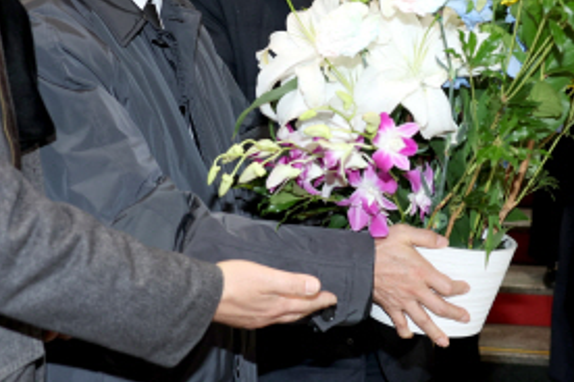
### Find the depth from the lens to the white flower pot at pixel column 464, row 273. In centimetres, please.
I'd say 175.5 cm.

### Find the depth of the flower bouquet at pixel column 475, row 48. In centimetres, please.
The depth is 169.3 cm.

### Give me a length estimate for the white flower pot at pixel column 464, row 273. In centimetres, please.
About 18.4 cm.

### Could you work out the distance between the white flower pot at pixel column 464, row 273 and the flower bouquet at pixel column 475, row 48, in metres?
Straight line: 0.284 m.

